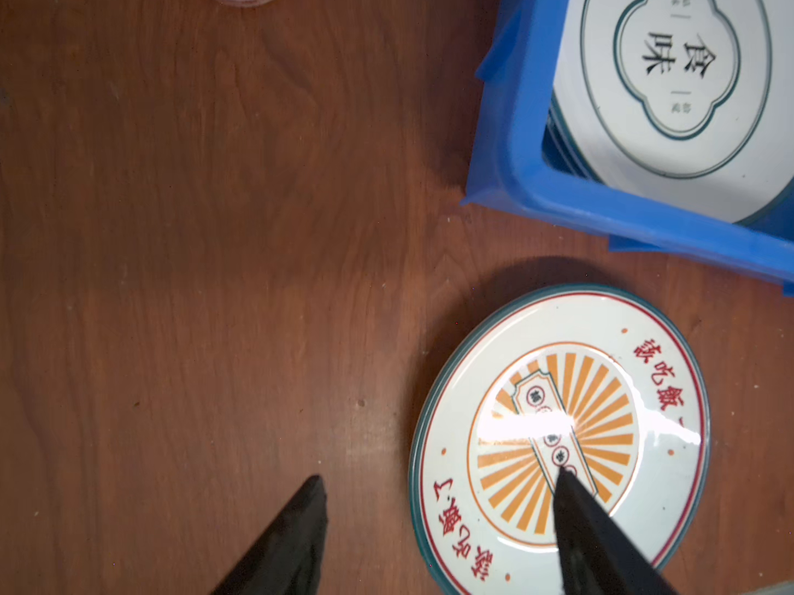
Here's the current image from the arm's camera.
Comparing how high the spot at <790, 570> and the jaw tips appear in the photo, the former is lower.
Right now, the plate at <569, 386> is 15.9 cm from the gripper tips.
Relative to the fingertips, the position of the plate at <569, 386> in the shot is higher.
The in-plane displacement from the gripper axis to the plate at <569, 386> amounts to 8.2 cm to the right and 7.2 cm down.
